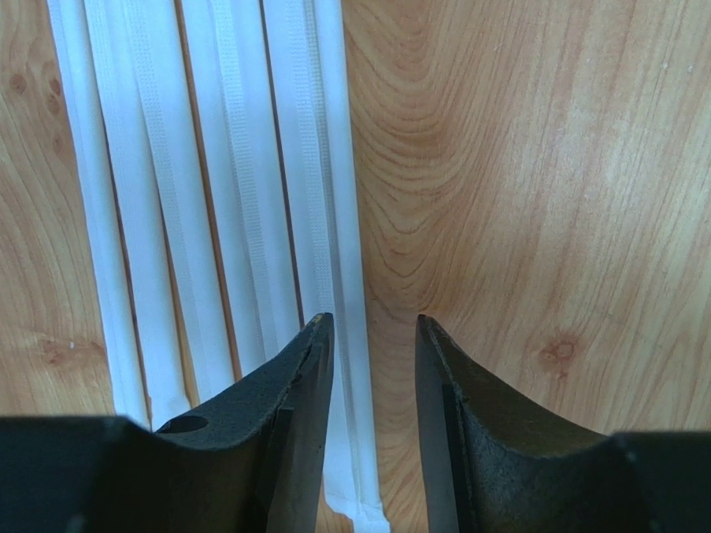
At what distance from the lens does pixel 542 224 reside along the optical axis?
141 millimetres

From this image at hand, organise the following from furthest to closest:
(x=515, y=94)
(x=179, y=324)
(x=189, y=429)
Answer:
(x=179, y=324) > (x=515, y=94) > (x=189, y=429)

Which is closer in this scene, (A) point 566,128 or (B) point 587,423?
(A) point 566,128

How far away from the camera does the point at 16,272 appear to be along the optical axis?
176mm

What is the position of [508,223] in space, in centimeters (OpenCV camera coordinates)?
(4.3, -1.2, 14.2)

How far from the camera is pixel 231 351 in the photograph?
6.79 inches

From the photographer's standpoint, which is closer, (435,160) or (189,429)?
(189,429)

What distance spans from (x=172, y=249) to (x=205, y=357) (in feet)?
0.13

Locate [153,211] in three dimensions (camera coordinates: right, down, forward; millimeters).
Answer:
(-60, -16, 154)

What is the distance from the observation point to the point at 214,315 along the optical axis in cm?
16.7

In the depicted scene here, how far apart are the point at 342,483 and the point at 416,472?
2.7 cm

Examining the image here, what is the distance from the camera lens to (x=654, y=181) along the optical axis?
0.13 meters

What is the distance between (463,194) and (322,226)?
0.135ft

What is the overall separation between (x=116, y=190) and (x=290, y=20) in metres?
0.07

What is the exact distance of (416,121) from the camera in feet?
0.44

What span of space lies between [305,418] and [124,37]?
10.9 centimetres

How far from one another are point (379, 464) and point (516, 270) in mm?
89

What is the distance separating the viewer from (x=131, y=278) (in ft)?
0.55

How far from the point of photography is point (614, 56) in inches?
4.77

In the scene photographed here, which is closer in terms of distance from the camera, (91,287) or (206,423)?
(206,423)

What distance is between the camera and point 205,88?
13.8 centimetres

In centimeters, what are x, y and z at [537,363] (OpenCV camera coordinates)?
(5.8, 3.1, 15.9)

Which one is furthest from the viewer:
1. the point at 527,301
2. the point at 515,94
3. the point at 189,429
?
the point at 527,301
